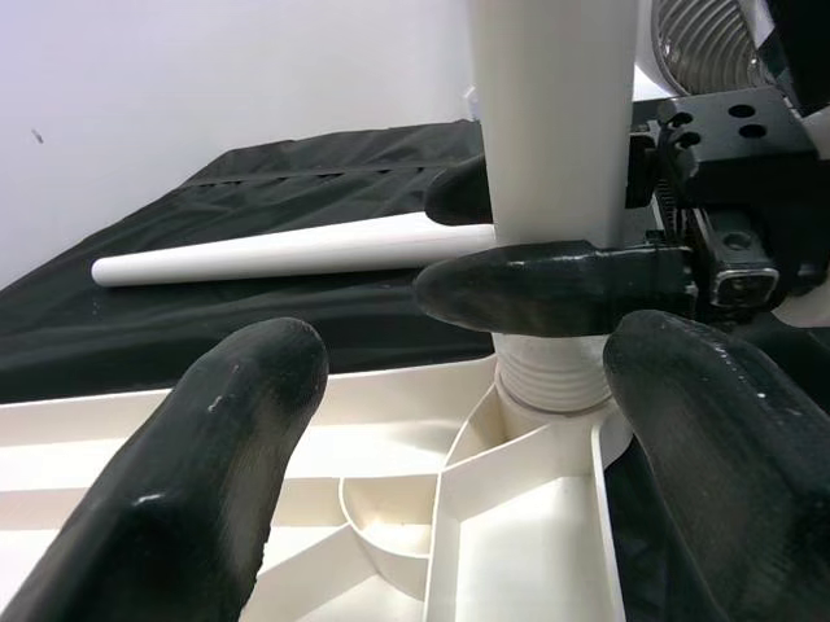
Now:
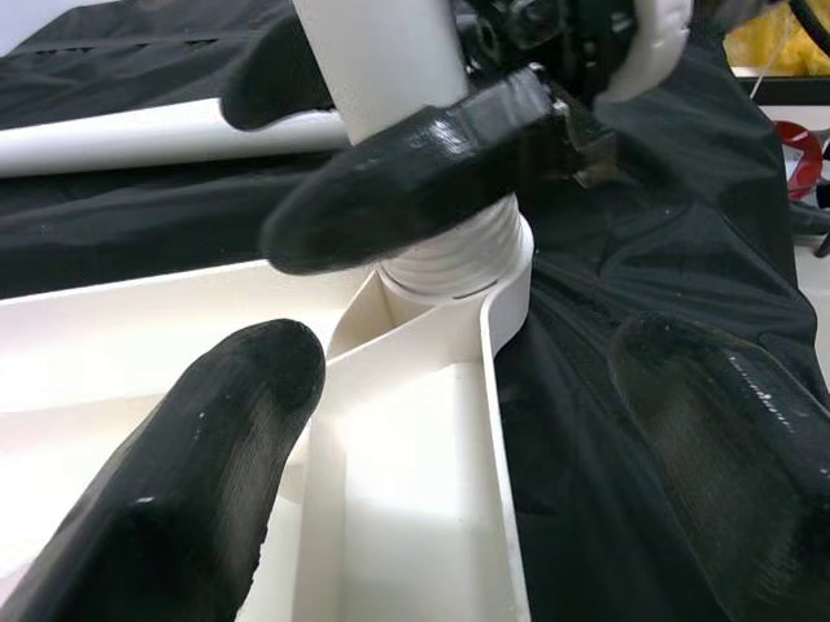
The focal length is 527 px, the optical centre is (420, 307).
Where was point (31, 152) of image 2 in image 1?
[206, 265]
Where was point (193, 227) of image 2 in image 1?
[327, 327]
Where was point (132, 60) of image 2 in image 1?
[275, 190]
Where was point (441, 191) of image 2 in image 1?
[546, 305]
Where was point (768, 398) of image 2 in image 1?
on the gripper
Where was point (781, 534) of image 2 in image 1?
on the gripper
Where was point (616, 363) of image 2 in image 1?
on the gripper
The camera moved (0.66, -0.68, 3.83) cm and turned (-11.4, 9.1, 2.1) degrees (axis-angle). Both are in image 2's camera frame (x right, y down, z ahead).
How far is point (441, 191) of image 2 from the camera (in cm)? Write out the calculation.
In image 1: (546, 305)
Lens distortion: small
Corrected for the turn = (546, 305) rotated by (11.4, -9.1, -2.1) degrees = (459, 197)
Parallax in x = 459 − 441 = 18 px
Pixels from centre = 459 − 420 = 39 px
Depth = (focal length × move right − pixels from centre × move ahead) ÷ parallax = (527 × 0.66 − 39 × 3.83) ÷ 18 = (347.82 − 149.37) ÷ 18 = 198.45 ÷ 18 = 11.0 cm
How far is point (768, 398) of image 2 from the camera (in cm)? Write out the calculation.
In image 1: it moves with the camera, so can't triangulate
Estimated depth ≈ 6.5 cm
